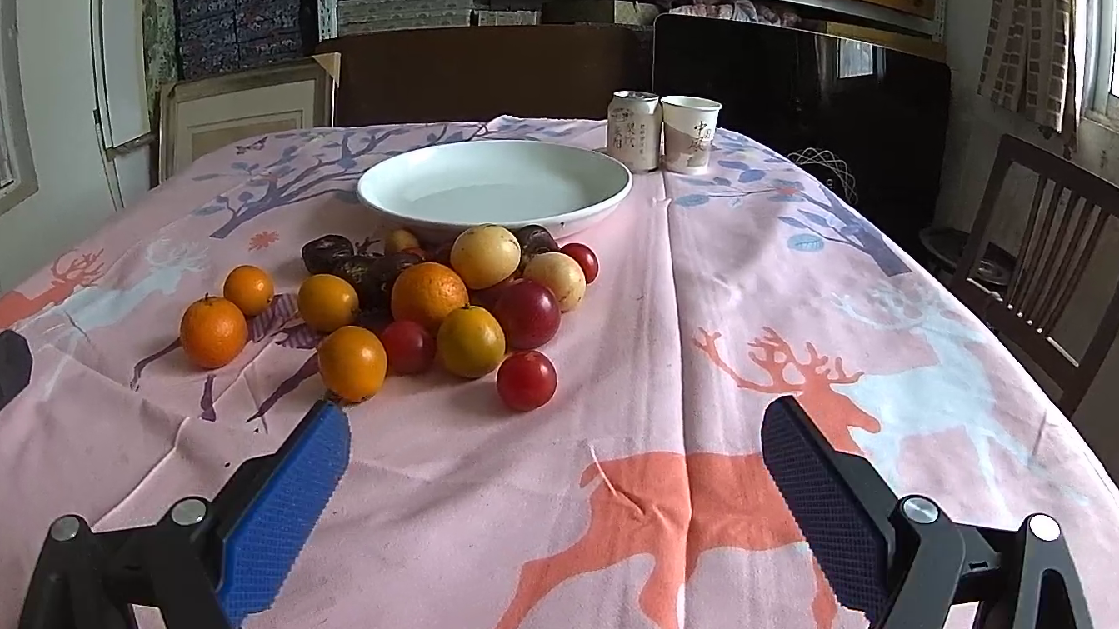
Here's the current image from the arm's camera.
[request] Is pulling the paper cup near 686,117 to the left in the photo a way to move it away from the red tomato near 409,346?
[reply] no
[request] Putting the red tomato near 409,346 and the paper cup near 686,117 in a lunchbox without changing their sideways order in the image, on which side does the red tomato near 409,346 end up: right or left?
[reply] left
[request] After mirroring the image left-to-right, which would appear higher, the red tomato near 409,346 or the paper cup near 686,117?
[reply] the paper cup
